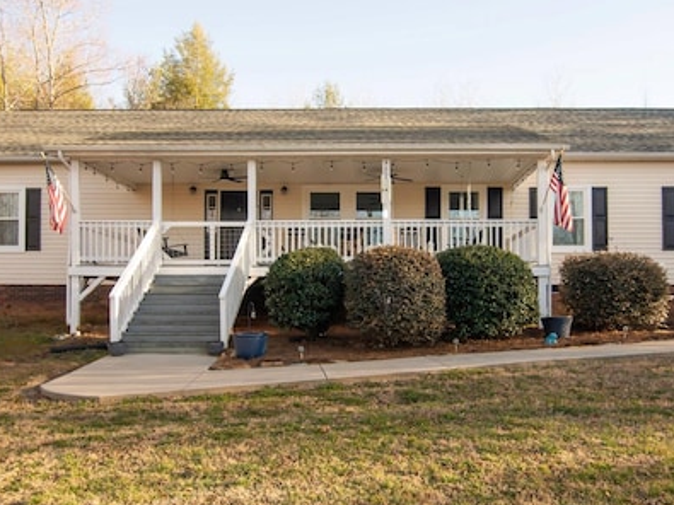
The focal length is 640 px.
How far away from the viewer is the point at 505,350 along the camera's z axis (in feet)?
30.4

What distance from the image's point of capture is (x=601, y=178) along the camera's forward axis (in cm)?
1403

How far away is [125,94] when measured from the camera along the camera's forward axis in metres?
33.4

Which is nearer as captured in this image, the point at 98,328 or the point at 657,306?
the point at 657,306

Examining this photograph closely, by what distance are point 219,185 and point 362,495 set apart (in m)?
12.8

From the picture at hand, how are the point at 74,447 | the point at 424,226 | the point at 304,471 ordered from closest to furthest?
the point at 304,471, the point at 74,447, the point at 424,226

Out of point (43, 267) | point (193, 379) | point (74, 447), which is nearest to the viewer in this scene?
point (74, 447)

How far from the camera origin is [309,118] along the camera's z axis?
17.3 meters

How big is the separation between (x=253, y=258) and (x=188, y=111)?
26.9 ft

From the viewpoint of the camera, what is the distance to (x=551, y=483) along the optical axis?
4.11 metres

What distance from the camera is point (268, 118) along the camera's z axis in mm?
17323

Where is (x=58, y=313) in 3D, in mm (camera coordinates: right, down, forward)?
(-6036, 1338, 14879)

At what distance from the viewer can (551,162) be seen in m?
13.0

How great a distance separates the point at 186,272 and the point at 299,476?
8192mm

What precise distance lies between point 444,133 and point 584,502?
9972mm

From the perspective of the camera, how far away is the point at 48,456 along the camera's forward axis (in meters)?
5.33

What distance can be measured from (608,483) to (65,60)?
29.8 metres

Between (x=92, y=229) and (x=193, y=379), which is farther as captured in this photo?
(x=92, y=229)

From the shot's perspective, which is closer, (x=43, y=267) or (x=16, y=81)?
(x=43, y=267)

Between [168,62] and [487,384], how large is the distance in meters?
29.9

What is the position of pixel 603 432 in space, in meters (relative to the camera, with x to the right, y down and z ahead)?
(2.21, 1.50, 5.08)

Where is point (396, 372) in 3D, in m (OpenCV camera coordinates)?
(0.74, 1.47, 7.75)

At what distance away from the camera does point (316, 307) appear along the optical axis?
10.4m
